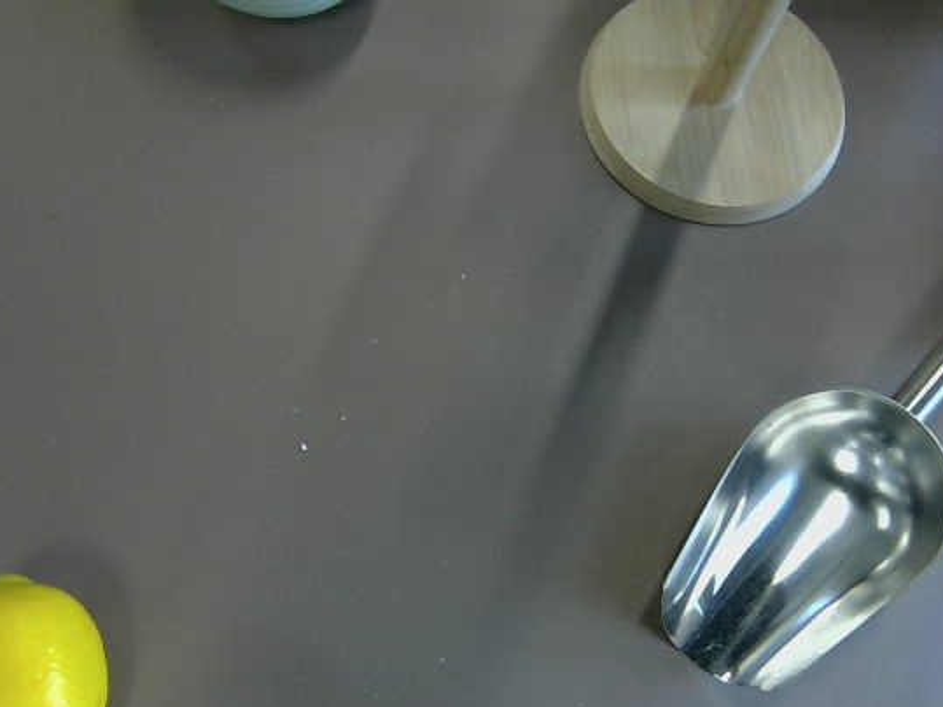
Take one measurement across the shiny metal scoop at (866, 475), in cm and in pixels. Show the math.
Physical size ≈ 9.2 cm
Edge pixels: (800, 398), (937, 557)
Size in pixels = √((937 − 800)² + (557 − 398)²) = 210 px
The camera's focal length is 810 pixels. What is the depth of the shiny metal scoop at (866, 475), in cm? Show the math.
Depth = focal length × physical size / size in pixels = 810 × 9.2 / 210 = 35.5 cm
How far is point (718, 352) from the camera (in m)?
0.42
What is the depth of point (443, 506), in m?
0.39
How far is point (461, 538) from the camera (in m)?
0.38
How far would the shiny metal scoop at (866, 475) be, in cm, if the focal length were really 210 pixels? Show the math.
Depth = focal length × physical size / size in pixels = 210 × 9.2 / 210 = 9.2 cm
